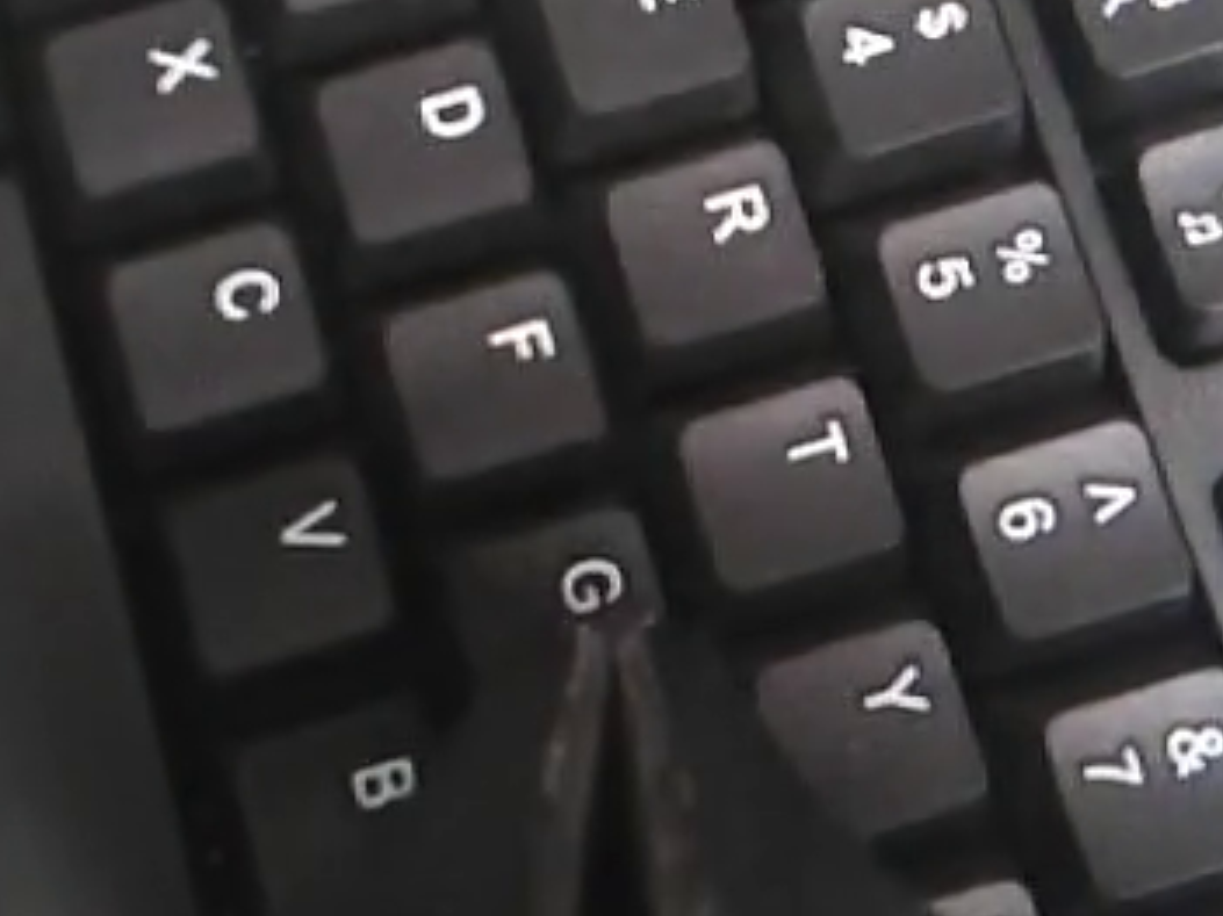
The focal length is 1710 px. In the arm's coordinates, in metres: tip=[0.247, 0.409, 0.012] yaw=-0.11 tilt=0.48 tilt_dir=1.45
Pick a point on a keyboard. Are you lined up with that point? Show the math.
Keyboard: at (454, 116)
Going straight down, the gripper lands at: (608, 830)
Gap right in the image ~ -0.013 m
Gap up in the image ~ 0.053 m
Image right, in the arm's axes = (cos(yaw), sin(yaw)) = (cos(-0.11), sin(-0.11)) = (0.994, -0.110)
Image up, in the arm's axes = (-sin(yaw), cos(yaw)) = (0.110, 0.994)
Move = gap right * image right + gap up * image up = -0.013 * (0.994, -0.110) + 0.053 * (0.110, 0.994) = (-0.007, 0.054) m
Goal = tip + move = (0.247, 0.409) + (-0.007, 0.054) = (0.240, 0.463) m
Length of the move = sqrt((-0.007)**2 + 0.054**2) = 0.054 m
Lined up (within 0.02 m)? 0.054 >= 0.02, so no
